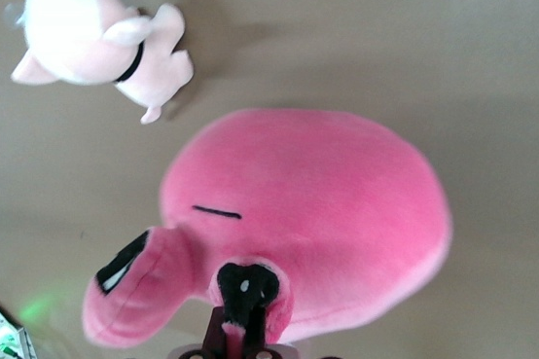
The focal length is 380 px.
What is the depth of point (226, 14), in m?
0.449
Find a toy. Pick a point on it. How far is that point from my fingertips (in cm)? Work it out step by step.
Where the fingertips would meet: at (239, 327), depth ≈ 16.4 cm
Toy: at (85, 38), depth ≈ 35.5 cm
Forward = object depth - fingertip depth = 35.5 - 16.4 = 19.1 cm
Right of the fingertips ≈ -15.9 cm
Down from the fingertips ≈ -20.4 cm
Total distance = sqrt(forward^2 + right^2 + down^2) = sqrt(19.1^2 + (-15.9)^2 + (-20.4)^2) = 32.2 cm
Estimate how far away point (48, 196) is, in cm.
70.2
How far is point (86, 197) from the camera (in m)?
0.664
